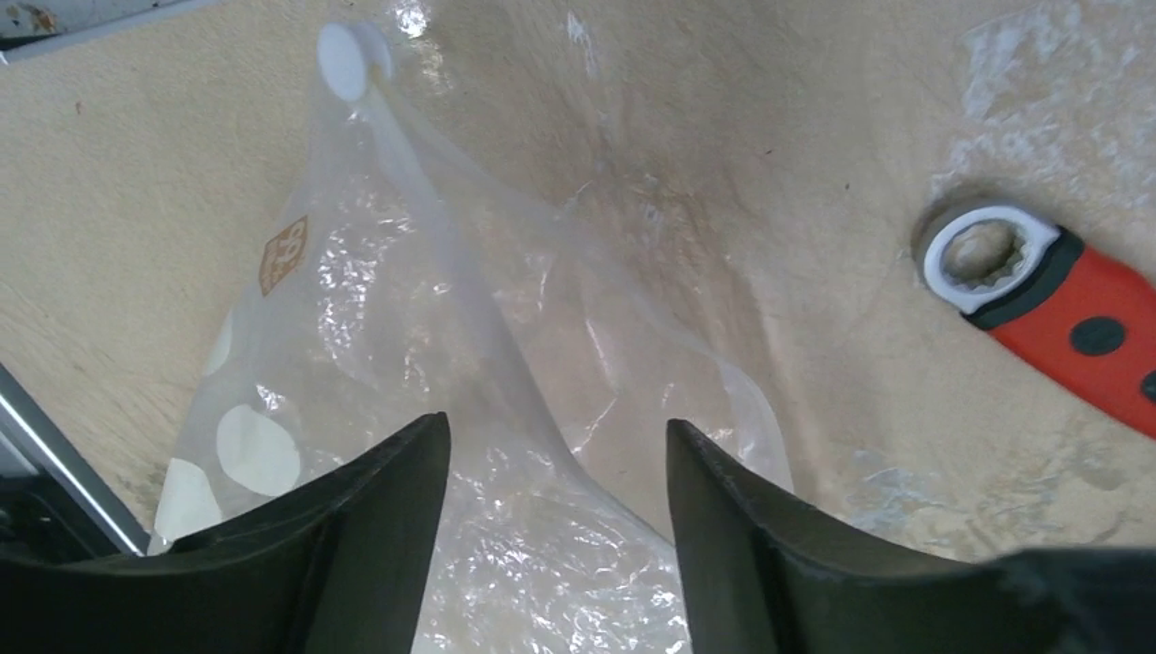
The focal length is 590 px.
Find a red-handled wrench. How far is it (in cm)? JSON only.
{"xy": [1065, 305], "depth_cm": 16.0}
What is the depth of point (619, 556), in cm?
22.8
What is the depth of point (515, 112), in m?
0.169
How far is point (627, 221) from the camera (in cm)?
18.1
